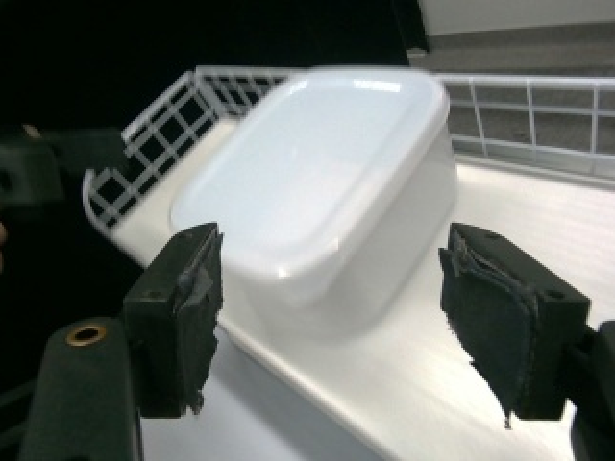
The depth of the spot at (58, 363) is 62 mm.
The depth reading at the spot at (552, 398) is 78 mm.
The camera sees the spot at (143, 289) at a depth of 75 mm.
